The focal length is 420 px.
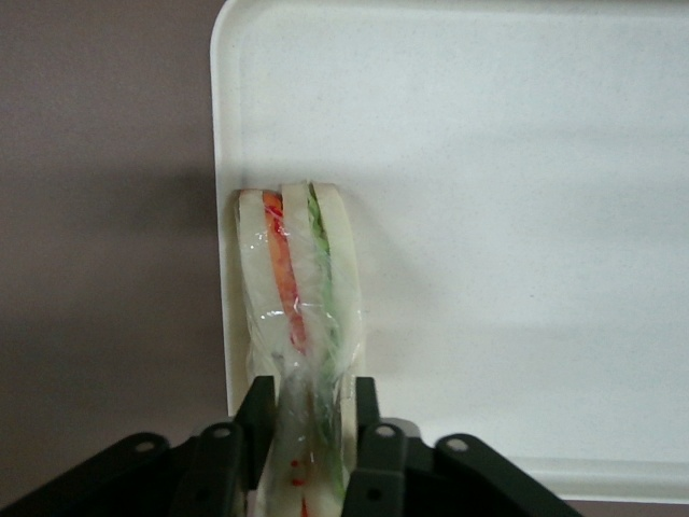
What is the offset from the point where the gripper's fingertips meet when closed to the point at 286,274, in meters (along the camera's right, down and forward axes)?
(-0.012, -0.048, 0.004)

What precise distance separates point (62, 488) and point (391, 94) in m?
0.19

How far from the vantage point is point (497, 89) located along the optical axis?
0.20 metres

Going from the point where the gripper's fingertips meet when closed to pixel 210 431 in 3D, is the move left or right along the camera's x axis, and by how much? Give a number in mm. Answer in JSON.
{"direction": "left", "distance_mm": 26}

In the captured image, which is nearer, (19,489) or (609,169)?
(609,169)

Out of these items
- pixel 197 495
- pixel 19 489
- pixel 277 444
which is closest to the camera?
pixel 197 495

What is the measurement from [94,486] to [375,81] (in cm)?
18.3

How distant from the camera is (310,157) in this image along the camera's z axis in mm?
204

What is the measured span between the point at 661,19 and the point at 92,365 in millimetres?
336

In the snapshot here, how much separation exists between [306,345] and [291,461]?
41 mm

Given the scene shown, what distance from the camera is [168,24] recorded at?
7.51 inches

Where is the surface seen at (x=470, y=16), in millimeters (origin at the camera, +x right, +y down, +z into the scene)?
(56, -112, 188)

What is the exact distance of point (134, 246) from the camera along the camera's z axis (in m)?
0.22

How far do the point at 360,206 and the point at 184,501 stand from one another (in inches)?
6.02

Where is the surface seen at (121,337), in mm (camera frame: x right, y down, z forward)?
(-127, 41, 233)

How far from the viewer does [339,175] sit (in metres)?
0.21

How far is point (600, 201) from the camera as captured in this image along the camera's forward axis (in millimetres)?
208

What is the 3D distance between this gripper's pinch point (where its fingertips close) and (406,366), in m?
0.08

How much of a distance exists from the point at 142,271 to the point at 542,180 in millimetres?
211

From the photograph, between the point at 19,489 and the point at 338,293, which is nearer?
the point at 338,293

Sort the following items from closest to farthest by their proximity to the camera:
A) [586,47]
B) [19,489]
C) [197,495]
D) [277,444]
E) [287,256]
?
[197,495], [277,444], [287,256], [586,47], [19,489]

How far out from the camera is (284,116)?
0.653 ft

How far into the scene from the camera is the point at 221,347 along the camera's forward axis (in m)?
0.23

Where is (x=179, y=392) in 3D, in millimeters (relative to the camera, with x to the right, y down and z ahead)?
(-98, 74, 241)

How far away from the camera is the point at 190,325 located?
23.0cm

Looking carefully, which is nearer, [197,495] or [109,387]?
[197,495]

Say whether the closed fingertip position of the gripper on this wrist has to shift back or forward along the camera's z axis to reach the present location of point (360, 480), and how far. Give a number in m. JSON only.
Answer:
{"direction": "back", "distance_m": 0.074}
